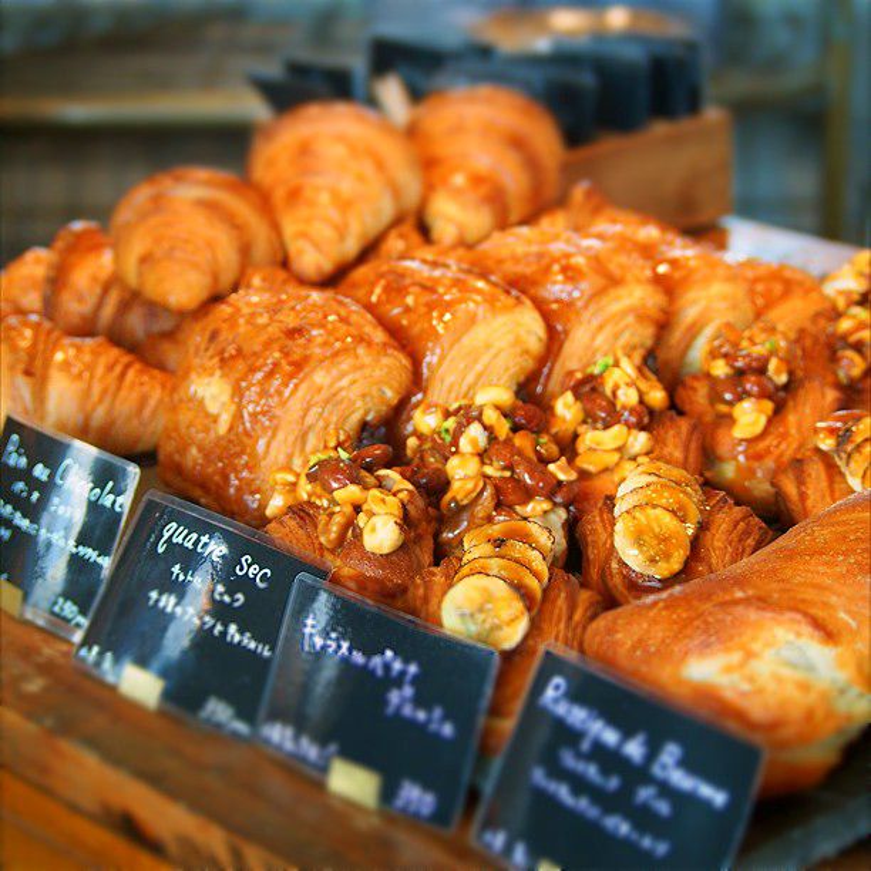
the black chalkboard sign at column 614, row 779 vs the plain croissant at column 191, row 235, which is further away -> The plain croissant.
In this picture, how far from the camera is the pastry with nuts at column 759, row 407? -> 867 mm.
From this vantage point, how far off is the chalkboard price tag at column 377, row 703? -> 697 mm.
how far away is the plain croissant at column 191, row 235 from the pastry with nuts at column 759, row 407 -> 295 mm.
How much distance separates the camera from the spot at pixel column 33, row 291? -> 1019 mm.
Guess how far the spot at pixel column 651, row 609 is from the lens. -> 718 mm.
